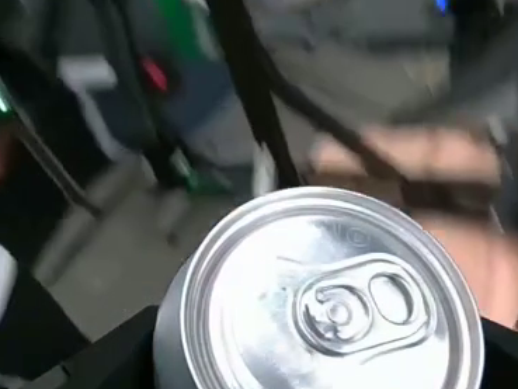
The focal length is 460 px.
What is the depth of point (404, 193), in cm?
65.2
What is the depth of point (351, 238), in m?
0.090
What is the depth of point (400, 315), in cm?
8.4
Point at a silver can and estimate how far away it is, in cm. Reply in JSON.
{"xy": [319, 337], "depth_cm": 7.9}
